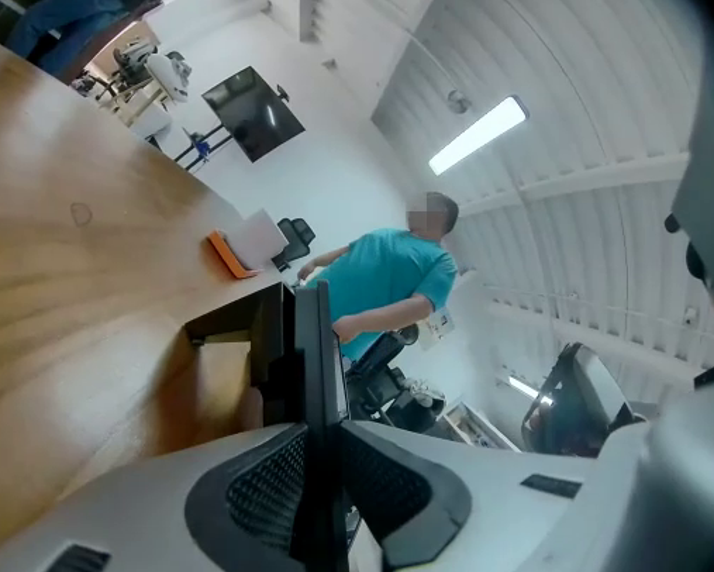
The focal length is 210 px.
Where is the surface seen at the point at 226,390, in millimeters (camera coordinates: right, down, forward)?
(-106, 85, 139)

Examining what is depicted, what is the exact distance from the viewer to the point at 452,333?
308.5 cm

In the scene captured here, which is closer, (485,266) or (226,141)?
(226,141)

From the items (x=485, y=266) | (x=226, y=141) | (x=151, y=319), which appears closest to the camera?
(x=151, y=319)

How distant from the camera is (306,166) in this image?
253.4cm

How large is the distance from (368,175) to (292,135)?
1090 millimetres

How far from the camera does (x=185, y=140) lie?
2.110 m

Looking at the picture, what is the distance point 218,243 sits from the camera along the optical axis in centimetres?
30.1

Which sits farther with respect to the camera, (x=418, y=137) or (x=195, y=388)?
(x=418, y=137)

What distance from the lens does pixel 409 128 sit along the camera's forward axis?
249.9cm

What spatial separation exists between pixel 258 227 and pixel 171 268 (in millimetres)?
184

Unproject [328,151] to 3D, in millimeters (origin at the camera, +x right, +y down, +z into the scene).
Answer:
(-331, -1793, 2589)

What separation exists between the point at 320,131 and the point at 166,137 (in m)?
2.227

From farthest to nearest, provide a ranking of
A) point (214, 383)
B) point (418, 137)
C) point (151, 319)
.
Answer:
point (418, 137), point (214, 383), point (151, 319)

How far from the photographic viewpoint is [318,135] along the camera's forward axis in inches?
100.00

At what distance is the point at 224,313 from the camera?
0.129 m

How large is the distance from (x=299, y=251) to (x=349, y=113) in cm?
214.7

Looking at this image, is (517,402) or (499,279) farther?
(517,402)

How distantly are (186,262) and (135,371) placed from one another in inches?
6.32

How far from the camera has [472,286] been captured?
10.118 ft

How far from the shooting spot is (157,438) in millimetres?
62

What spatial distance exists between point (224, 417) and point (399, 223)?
119.68 inches

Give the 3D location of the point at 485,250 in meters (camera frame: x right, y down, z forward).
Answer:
(1.748, -0.511, 2.737)
